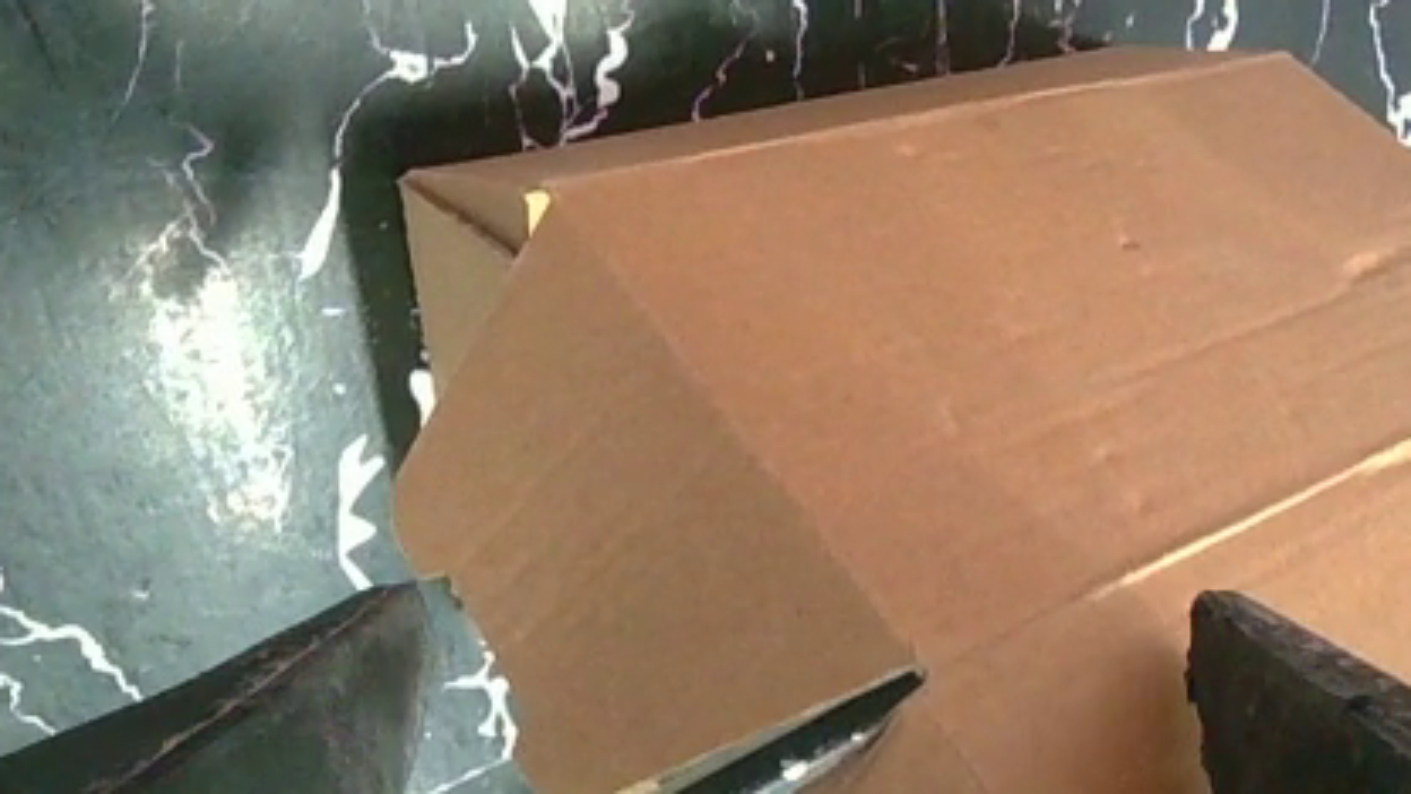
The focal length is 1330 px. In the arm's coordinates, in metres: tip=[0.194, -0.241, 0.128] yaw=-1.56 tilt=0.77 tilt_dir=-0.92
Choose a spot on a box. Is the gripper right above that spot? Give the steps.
Box: pixel (836, 395)
Going straight down, the gripper lands at: (770, 591)
Offset right in the image ~ 0.022 m
Offset up in the image ~ 0.014 m
Image right, in the arm's axes = (cos(yaw), sin(yaw)) = (cos(-1.56), sin(-1.56)) = (0.011, -1.000)
Image up, in the arm's axes = (-sin(yaw), cos(yaw)) = (1.000, 0.011)
Move = offset right * image right + offset up * image up = 0.022 * (0.011, -1.000) + 0.014 * (1.000, 0.011) = (0.014, -0.022) m
Goal = tip + move = (0.194, -0.241) + (0.014, -0.022) = (0.208, -0.263) m
Length of the move = sqrt(0.014**2 + (-0.022)**2) = 0.026 m
Lined up (within 0.02 m)? 0.026 >= 0.02, so no
